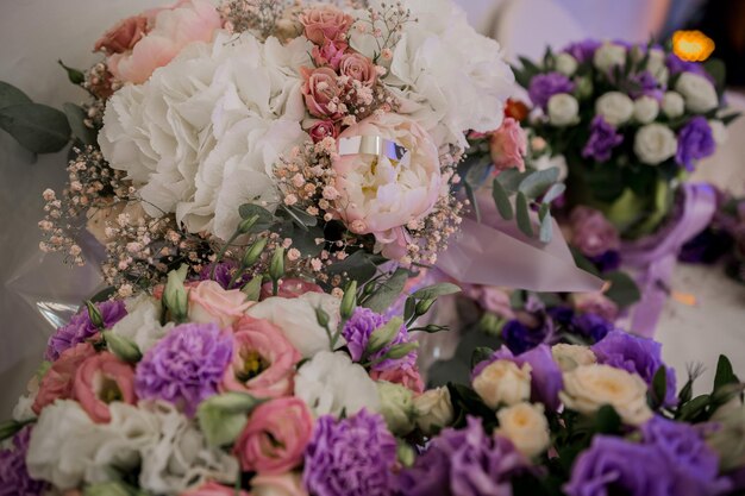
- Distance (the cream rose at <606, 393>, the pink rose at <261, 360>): 8.4 in
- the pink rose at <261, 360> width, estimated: 1.9 in
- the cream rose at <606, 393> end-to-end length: 2.0 in
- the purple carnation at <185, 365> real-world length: 2.6 in
